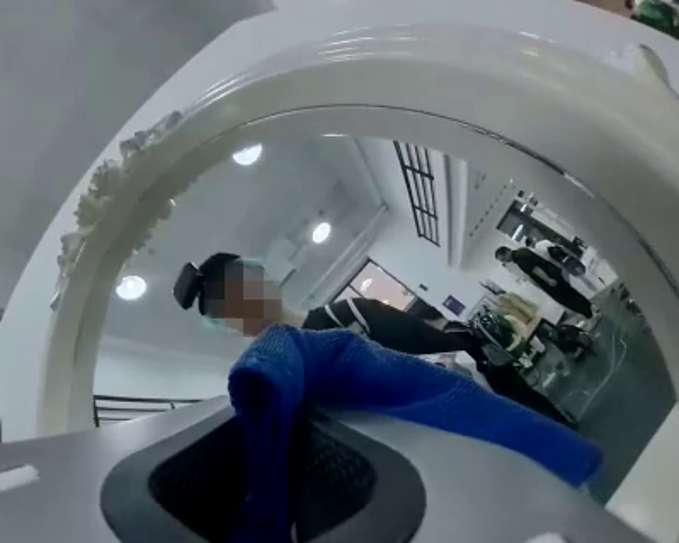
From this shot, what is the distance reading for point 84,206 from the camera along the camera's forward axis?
21.7cm

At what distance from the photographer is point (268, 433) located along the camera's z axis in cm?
8.3

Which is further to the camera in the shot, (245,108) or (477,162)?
(245,108)

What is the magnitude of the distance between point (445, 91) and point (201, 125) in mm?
209

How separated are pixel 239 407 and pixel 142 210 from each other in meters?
0.300

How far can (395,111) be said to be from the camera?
14.2cm

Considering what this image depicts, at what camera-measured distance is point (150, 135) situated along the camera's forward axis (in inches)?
8.31

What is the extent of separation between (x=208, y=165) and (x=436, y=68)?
23.7 cm

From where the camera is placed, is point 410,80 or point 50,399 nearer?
point 410,80

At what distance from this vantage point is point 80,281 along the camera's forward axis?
0.215 m

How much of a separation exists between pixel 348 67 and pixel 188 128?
0.170m

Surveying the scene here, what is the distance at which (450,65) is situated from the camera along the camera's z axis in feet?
0.339

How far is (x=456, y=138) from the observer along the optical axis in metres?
0.132

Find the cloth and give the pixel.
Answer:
(407, 392)

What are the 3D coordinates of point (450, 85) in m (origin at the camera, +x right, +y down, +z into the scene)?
(0.059, -0.089, 0.111)

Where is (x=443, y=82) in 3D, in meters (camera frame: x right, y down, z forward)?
(0.056, -0.091, 0.112)

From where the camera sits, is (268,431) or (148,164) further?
(148,164)

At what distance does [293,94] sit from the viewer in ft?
0.536
